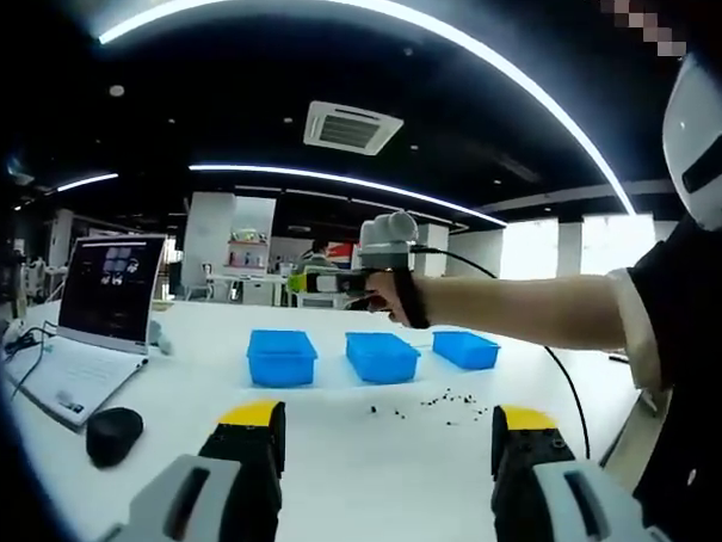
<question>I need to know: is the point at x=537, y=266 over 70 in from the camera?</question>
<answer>Yes.</answer>
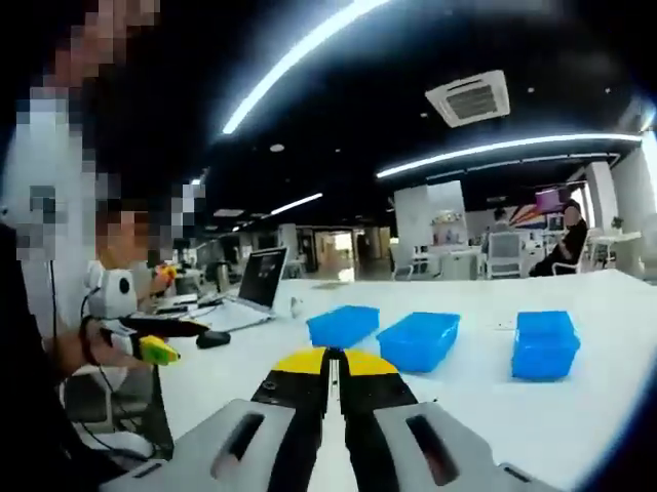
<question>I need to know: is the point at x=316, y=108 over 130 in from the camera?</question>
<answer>No.</answer>
